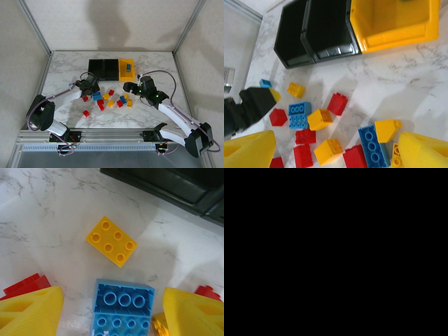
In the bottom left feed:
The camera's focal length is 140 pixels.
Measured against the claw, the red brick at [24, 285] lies left.
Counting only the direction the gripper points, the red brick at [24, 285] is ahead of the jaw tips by 21 millimeters.
